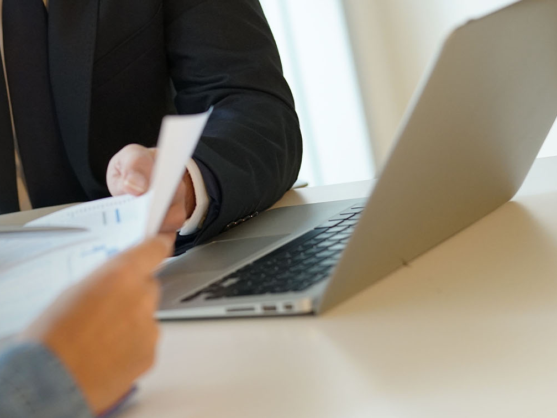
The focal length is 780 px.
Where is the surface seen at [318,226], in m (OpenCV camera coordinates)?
(0.04, 0.02, 0.72)

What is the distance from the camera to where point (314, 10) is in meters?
2.46

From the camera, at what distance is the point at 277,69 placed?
113 cm

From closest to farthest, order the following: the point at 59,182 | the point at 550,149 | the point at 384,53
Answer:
1. the point at 59,182
2. the point at 550,149
3. the point at 384,53

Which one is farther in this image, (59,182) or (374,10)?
(374,10)

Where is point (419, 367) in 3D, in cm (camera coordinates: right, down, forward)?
(7, 8, 39)

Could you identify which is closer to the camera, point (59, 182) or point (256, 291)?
point (256, 291)

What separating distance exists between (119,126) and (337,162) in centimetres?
148

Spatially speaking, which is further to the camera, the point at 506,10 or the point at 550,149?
the point at 550,149

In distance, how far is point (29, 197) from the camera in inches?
44.3

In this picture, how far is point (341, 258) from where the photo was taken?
46 centimetres

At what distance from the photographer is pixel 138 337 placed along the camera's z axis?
1.22ft

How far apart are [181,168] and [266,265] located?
216 millimetres

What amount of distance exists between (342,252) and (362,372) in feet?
0.27

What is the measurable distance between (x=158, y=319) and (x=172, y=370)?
0.10m

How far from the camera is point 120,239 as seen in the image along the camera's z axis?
44 centimetres

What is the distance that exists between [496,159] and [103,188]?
628 mm

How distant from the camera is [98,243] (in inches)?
17.8

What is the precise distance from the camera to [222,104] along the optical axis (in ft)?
3.46

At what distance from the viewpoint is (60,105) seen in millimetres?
1083

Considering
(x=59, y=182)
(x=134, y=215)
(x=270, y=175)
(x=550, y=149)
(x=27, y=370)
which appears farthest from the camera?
(x=550, y=149)

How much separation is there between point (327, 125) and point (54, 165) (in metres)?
1.53

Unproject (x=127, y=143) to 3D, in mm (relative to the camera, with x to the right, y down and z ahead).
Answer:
(-228, -99, 1160)
